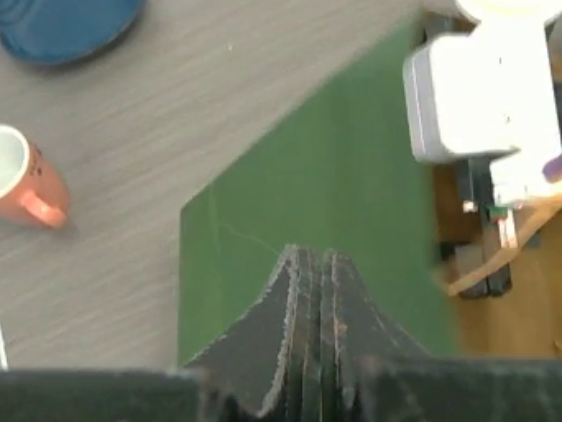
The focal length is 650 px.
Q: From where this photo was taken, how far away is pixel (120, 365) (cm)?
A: About 53.9 centimetres
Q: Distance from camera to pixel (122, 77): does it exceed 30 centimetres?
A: Yes
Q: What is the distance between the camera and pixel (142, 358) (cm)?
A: About 53.7 centimetres
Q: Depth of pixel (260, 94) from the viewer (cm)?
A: About 60.9 centimetres
